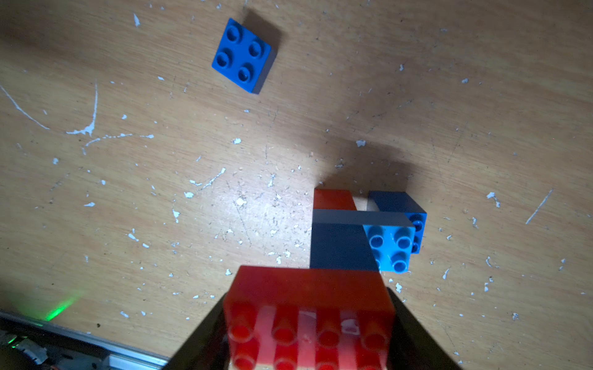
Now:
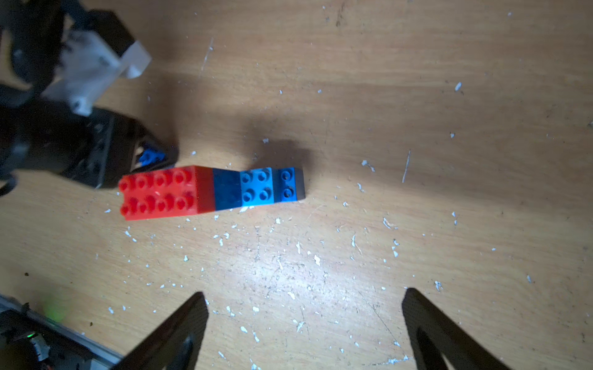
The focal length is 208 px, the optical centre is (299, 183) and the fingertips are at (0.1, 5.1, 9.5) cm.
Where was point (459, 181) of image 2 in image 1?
[588, 230]
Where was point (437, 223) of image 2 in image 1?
[542, 266]
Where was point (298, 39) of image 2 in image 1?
out of view
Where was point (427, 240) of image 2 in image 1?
[524, 280]
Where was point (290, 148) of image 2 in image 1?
[396, 160]
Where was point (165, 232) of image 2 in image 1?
[194, 241]
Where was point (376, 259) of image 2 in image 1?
[464, 292]
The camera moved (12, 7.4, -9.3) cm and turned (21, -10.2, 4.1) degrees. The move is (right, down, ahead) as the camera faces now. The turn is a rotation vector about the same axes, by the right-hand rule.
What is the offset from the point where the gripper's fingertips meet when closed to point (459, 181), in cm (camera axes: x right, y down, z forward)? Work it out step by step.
Match in image 1: (588, 230)
Lens distortion: small
Corrected for the turn = (588, 230) rotated by (-21, 10.2, -4.1) degrees = (827, 325)
Shift in x = 827 - 459 = 368 px
Pixels from centre = 827 - 299 = 528 px
Depth = (focal length × move right - pixels from centre × move ahead) / shift = (208 × 12 - 528 × (-9.3)) / 368 = (2496 - (-4910.4)) / 368 = 7406.4 / 368 = 20.1 cm
Right of the camera = (x - centre x) × depth / focal length = (459 - 299) × 20.1 / 208 = 15.5 cm
Down from the camera = (y - centre y) × depth / focal length = (181 - 183) × 20.1 / 208 = -0.2 cm
Offset = (right, down, depth) - fingertips = (15.5, -0.2, 20.1) - (0.1, 5.1, 9.5) = (15.4, -5.3, 10.6) cm
Would closing now pinch that exact spot? no
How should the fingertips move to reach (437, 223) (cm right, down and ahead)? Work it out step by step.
Match in image 1: (542, 266)
Lens distortion: small
Corrected for the turn = (542, 266) rotated by (-21, 10.2, -4.1) degrees = (777, 397)
Shift in x = 777 - 437 = 340 px
Pixels from centre = 777 - 299 = 478 px
Depth = (focal length × move right - pixels from centre × move ahead) / shift = (208 × 12 - 478 × (-9.3)) / 340 = (2496 - (-4445.4)) / 340 = 6941.4 / 340 = 20.4 cm
Right of the camera ≈ 13.5 cm
Down from the camera ≈ 3.6 cm
Offset = (right, down, depth) - fingertips = (13.5, 3.6, 20.4) - (0.1, 5.1, 9.5) = (13.4, -1.5, 10.9) cm
Would closing now pinch that exact spot? no
